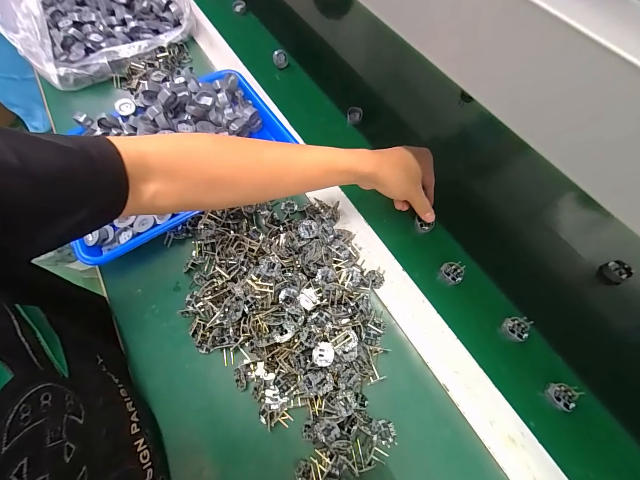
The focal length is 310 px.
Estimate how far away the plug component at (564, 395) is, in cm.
34.2
